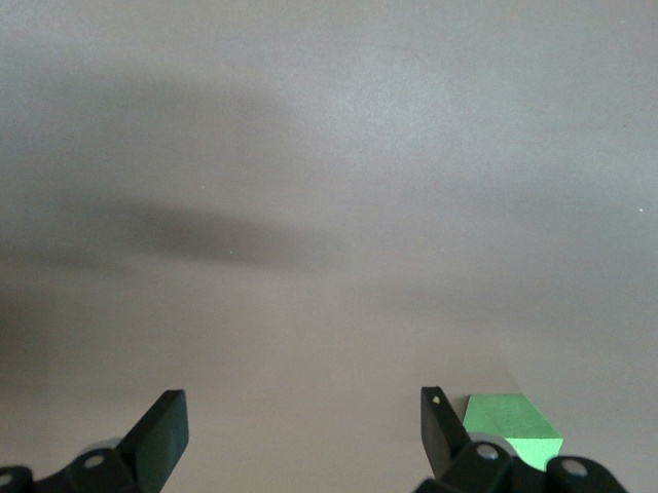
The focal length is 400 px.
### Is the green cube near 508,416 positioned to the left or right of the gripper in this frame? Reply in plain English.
Confirmed: right.

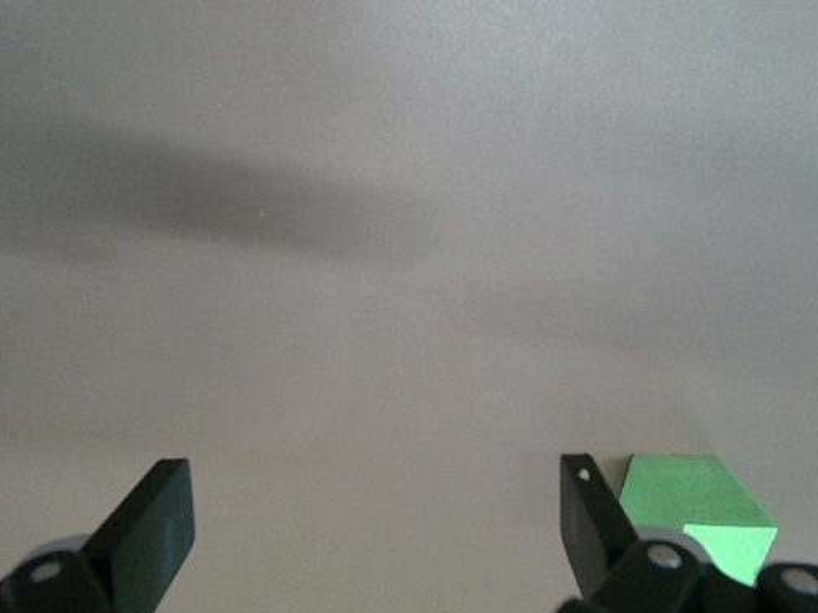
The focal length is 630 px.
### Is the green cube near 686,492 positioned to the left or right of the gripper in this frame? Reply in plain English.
Confirmed: right.

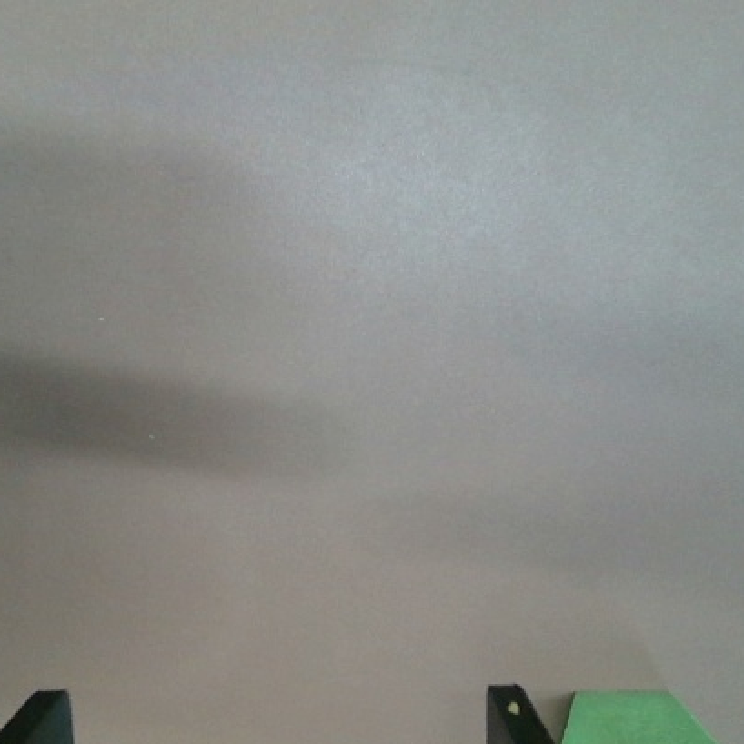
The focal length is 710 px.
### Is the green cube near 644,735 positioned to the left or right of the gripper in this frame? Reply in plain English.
Confirmed: right.

